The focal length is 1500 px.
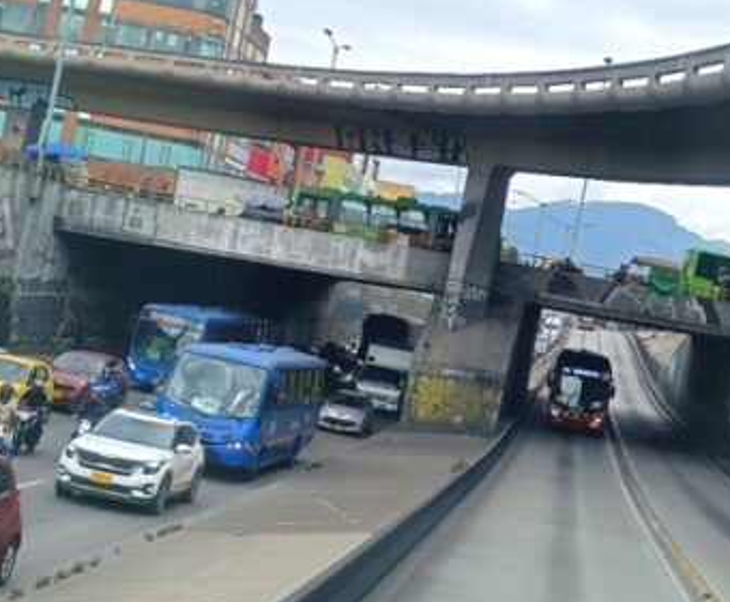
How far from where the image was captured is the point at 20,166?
5115cm

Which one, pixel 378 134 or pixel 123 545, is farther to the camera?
pixel 378 134

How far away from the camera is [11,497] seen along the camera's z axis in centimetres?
1729

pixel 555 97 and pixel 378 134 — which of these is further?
pixel 378 134

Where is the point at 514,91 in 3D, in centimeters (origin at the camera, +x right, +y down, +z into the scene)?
(509, -712, 5101)

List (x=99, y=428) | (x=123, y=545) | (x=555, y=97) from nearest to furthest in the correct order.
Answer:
(x=123, y=545) < (x=99, y=428) < (x=555, y=97)

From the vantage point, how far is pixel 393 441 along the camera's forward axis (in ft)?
161

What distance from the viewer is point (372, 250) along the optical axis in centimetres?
5669

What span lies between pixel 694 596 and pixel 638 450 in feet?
138

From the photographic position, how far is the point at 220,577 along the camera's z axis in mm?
17869

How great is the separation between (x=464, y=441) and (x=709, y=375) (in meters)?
25.5

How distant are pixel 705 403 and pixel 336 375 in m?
22.4

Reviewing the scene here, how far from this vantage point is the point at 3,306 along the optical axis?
5044 centimetres

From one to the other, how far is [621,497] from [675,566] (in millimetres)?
15190

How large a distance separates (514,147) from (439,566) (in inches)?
1455

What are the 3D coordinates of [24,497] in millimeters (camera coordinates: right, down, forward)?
(-5508, 3203, 24757)

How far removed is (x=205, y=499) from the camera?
28.4 meters

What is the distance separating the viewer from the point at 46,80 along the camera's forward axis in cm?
6457

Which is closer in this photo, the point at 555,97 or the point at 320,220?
the point at 555,97

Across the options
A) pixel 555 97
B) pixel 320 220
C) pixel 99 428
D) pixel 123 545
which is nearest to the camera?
pixel 123 545

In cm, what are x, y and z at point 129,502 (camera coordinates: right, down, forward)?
(-382, 328, 2468)

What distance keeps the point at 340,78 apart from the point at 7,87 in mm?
18016

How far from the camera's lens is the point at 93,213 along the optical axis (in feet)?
182
